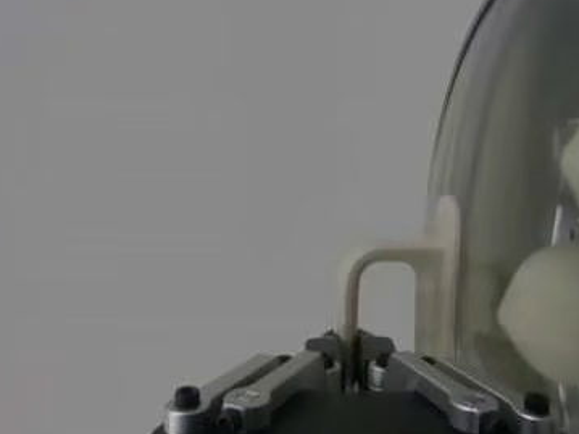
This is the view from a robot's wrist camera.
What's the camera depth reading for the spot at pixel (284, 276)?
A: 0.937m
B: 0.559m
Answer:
B
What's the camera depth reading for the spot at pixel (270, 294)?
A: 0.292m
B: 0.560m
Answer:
B
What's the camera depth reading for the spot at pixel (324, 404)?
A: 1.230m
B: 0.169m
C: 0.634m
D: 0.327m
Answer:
B
